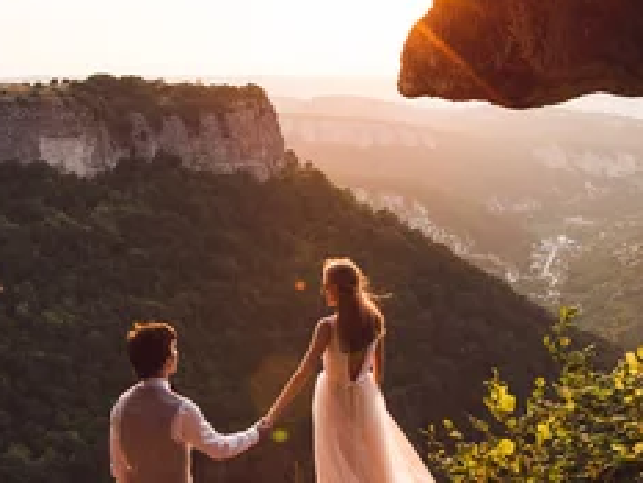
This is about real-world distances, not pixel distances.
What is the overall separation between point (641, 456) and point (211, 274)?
35.4 m

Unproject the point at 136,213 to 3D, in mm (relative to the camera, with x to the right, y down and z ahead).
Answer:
(-8074, -1269, 42718)

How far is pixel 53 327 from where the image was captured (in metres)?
32.3

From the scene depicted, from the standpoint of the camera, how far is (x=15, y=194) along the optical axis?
135 ft

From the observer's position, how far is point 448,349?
35.3 meters

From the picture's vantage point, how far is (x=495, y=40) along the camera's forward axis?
4446 mm

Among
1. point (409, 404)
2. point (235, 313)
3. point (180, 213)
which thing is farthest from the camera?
point (180, 213)

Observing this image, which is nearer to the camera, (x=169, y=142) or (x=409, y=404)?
(x=409, y=404)

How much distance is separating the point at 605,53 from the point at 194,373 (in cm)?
3112

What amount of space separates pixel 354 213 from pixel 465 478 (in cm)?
4189

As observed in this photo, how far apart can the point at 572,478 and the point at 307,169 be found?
48.2 metres

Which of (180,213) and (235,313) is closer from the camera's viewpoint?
(235,313)

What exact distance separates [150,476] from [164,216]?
129 feet

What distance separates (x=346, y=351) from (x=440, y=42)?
1.65 metres

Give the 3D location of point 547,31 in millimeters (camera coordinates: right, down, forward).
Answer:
(989, -920, 4195)

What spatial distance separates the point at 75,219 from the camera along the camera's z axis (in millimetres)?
40093

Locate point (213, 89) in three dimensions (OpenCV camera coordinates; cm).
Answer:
(-556, -788, 4990)

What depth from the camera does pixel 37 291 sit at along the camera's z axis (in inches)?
1360

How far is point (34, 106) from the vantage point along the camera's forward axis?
43.4 meters

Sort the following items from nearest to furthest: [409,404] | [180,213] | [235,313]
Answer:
[409,404]
[235,313]
[180,213]

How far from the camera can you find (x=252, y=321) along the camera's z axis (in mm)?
37837

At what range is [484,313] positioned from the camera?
3932cm

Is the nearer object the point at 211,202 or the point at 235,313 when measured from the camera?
the point at 235,313
